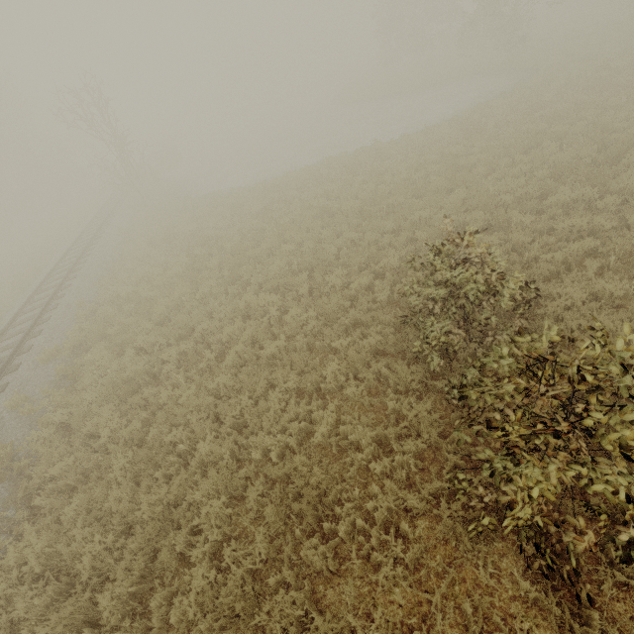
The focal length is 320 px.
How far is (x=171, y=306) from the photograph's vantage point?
1126 centimetres

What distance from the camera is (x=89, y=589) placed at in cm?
505

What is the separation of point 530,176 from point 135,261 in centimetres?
1733

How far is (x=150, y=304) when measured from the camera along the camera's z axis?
12062 mm

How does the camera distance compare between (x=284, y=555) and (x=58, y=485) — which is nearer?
(x=284, y=555)

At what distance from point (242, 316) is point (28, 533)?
6440 mm

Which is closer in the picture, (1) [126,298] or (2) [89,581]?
(2) [89,581]

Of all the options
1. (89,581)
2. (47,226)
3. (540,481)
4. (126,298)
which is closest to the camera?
(540,481)

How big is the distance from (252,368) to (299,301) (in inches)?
110

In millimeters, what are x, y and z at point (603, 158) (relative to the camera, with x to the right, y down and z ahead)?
(8807, -4852, 9734)

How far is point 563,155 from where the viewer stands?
10.4 metres

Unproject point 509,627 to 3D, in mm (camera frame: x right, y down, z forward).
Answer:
(2201, 3548, 3621)

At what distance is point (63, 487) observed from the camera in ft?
22.7

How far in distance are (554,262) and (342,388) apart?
5666mm

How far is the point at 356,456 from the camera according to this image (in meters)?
5.25

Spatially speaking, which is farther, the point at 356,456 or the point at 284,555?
the point at 356,456

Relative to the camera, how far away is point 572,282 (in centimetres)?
643

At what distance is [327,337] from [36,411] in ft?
27.5

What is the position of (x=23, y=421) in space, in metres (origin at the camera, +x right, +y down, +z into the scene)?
(-7.89, 2.81, 8.52)

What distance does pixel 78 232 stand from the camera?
981 inches

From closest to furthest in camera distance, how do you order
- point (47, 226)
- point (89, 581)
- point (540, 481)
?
point (540, 481) < point (89, 581) < point (47, 226)

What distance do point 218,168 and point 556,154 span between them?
27536 millimetres
